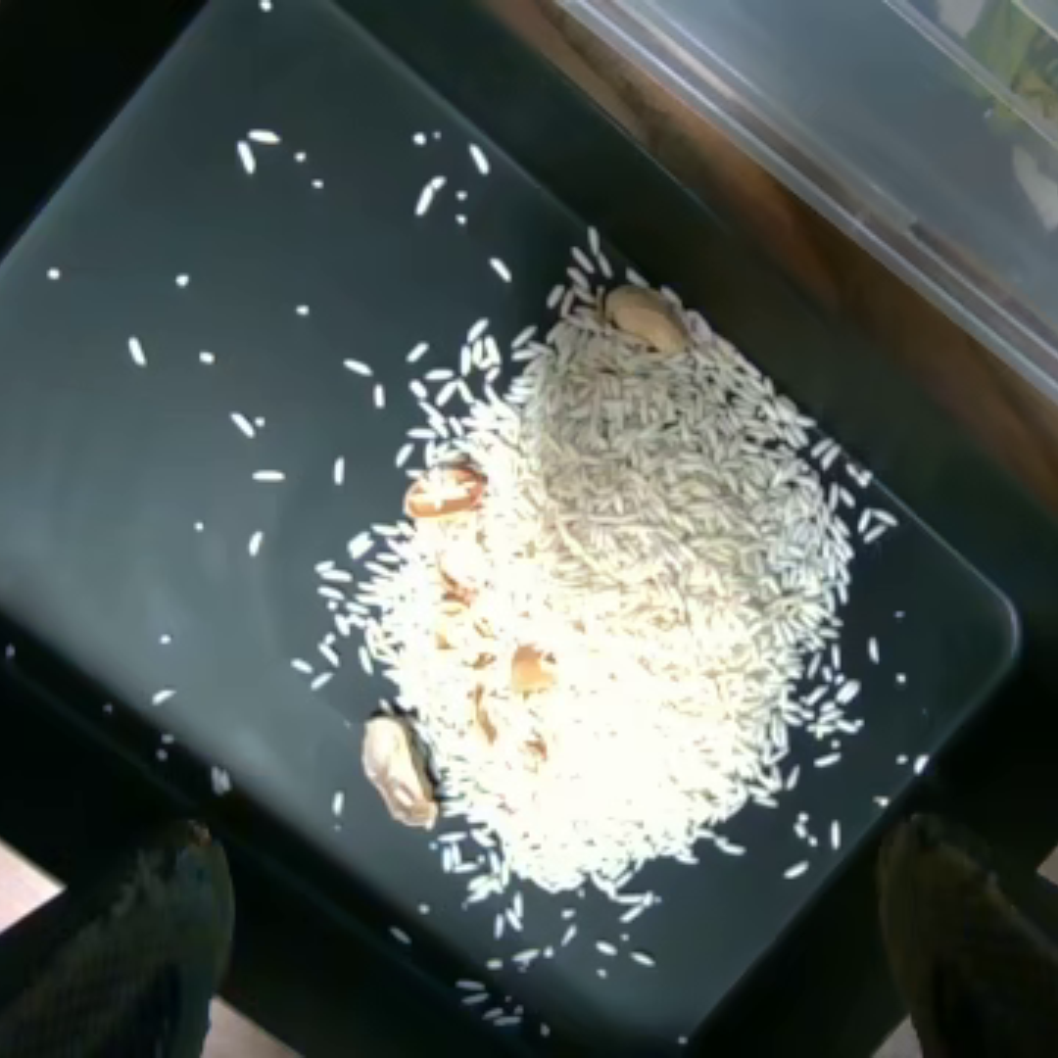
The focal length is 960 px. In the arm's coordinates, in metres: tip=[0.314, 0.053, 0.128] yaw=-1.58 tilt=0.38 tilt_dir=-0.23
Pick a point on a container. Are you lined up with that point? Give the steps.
Container: at (962, 166)
Spot straight below the gripper: (494, 629)
Error right in the image ≈ 0.099 m
Error up in the image ≈ 0.105 m
Image right, in the arm's axes = (cos(yaw), sin(yaw)) = (cos(-1.58), sin(-1.58)) = (-0.009, -1.000)
Image up, in the arm's axes = (-sin(yaw), cos(yaw)) = (1.000, -0.009)
Move = error right × image right + error up × image up = 0.099 × (-0.009, -1.000) + 0.105 × (1.000, -0.009) = (0.104, -0.100) m
Target = tip + move = (0.314, 0.053) + (0.104, -0.100) = (0.418, -0.047) m
Distance to move = √(0.104² + (-0.100)²) = 0.144 m
Lined up (within 0.02 m)? 0.144 ≥ 0.02, so no
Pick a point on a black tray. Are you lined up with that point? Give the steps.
Black tray: at (27, 468)
Spot straight below the gripper: (494, 629)
Error right in the image ≈ -0.108 m
Error up in the image ≈ 0.036 m
Image right, in the arm's axes = (cos(yaw), sin(yaw)) = (cos(-1.58), sin(-1.58)) = (-0.009, -1.000)
Image up, in the arm's axes = (-sin(yaw), cos(yaw)) = (1.000, -0.009)
Move = error right × image right + error up × image up = -0.108 × (-0.009, -1.000) + 0.036 × (1.000, -0.009) = (0.037, 0.108) m
Target = tip + move = (0.314, 0.053) + (0.037, 0.108) = (0.351, 0.161) m
Distance to move = √(0.037² + 0.108²) = 0.114 m
Lined up (within 0.02 m)? 0.114 ≥ 0.02, so no
